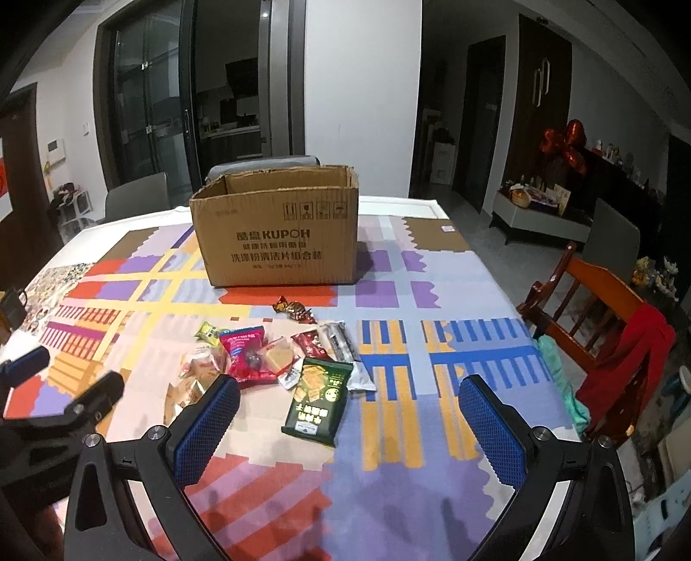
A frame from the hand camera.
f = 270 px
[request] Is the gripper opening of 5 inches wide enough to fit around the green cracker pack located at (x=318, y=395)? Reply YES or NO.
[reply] YES.
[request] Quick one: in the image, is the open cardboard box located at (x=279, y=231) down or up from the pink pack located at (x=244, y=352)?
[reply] Up.
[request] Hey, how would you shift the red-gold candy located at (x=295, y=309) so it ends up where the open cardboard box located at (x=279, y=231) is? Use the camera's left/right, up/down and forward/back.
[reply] Left: 0.9 inches; up: 4.1 inches; back: 0.3 inches.
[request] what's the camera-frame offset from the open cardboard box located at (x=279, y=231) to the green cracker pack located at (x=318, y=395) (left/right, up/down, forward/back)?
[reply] Right: 2.5 inches; down: 7.3 inches; back: 3.5 inches.
